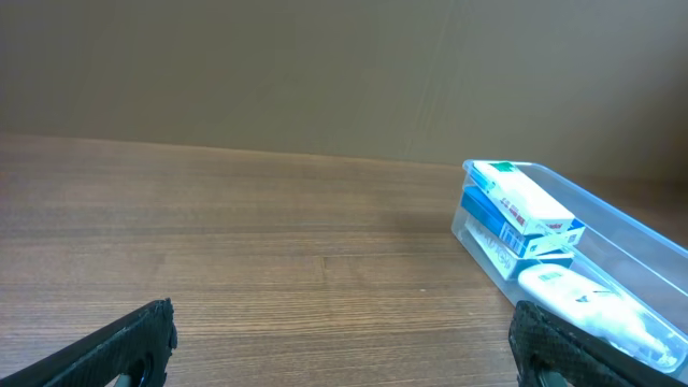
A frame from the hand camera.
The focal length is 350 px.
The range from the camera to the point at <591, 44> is 0.61 metres.
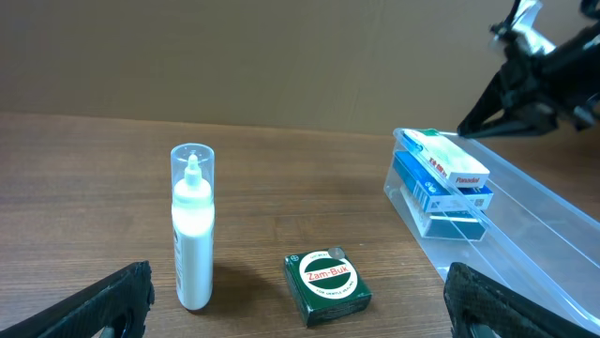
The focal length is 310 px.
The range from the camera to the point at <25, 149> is 0.43 metres.
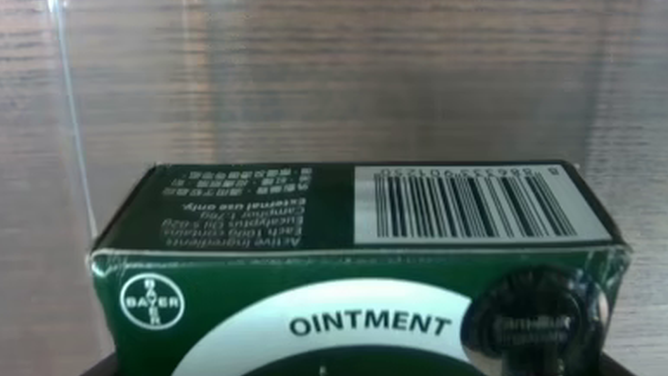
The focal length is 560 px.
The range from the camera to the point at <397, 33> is 0.15 metres.
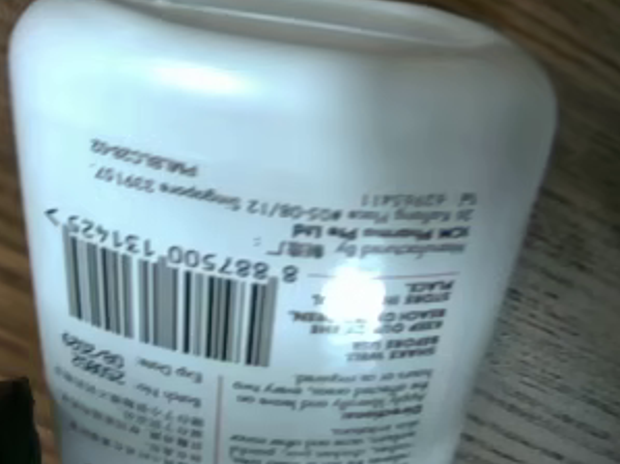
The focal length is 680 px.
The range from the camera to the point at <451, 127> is 0.07 metres.
